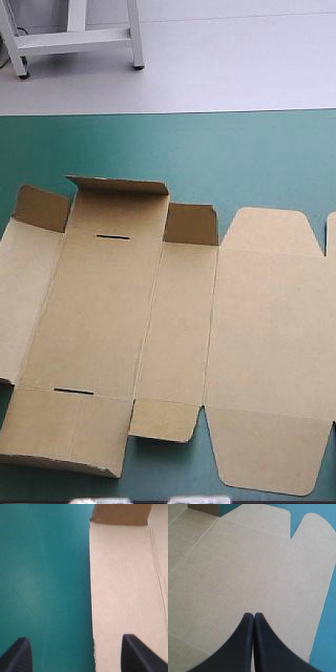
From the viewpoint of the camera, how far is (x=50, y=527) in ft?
1.58

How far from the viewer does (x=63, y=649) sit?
1.194ft

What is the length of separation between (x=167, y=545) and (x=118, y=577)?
0.09 meters

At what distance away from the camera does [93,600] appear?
0.38 m

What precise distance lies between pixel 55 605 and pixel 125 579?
0.388ft

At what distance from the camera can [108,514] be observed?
41.4 centimetres

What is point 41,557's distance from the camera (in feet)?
1.49

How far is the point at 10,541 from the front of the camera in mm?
492

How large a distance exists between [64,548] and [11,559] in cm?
10.8

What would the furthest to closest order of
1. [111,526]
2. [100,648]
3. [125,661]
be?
[111,526] → [100,648] → [125,661]

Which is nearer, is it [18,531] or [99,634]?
[99,634]

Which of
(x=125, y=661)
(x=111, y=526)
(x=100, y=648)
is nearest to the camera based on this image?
(x=125, y=661)

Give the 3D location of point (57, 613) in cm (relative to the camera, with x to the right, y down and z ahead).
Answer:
(-4.2, 4.1, 39.3)

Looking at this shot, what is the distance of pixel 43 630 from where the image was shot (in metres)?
0.39

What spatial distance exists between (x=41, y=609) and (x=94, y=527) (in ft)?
0.56

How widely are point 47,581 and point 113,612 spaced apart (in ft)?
0.43

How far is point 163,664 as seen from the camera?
9.0 cm

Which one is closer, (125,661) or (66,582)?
(125,661)

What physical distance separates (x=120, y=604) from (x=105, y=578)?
0.05 m

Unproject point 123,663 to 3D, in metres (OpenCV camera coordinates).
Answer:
(0.018, 0.035, 0.115)

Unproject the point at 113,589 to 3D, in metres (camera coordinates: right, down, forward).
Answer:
(0.045, 0.002, 0.384)

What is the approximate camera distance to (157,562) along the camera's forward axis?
1.278ft

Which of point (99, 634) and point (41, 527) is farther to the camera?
point (41, 527)
